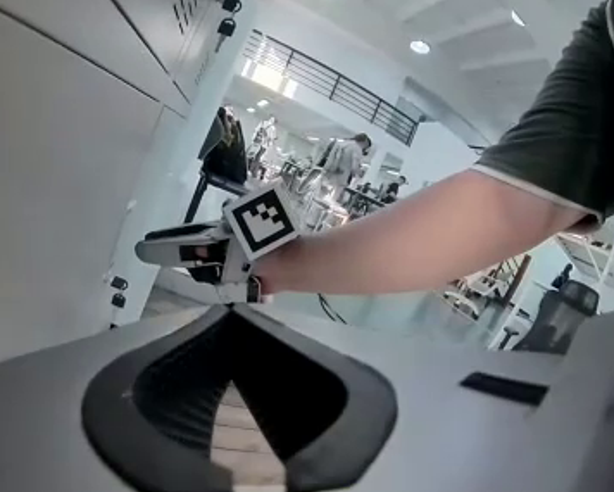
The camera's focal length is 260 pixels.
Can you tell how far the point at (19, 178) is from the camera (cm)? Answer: 6.0 cm
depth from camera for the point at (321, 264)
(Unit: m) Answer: 0.312 m
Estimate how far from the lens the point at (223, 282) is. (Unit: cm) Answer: 29.2 cm
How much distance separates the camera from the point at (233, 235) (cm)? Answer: 27.3 cm
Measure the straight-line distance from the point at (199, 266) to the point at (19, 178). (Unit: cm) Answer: 23.7 cm
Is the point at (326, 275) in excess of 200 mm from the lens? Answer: yes
